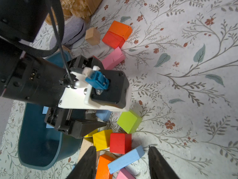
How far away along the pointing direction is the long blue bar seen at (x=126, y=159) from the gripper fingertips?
4.5 centimetres
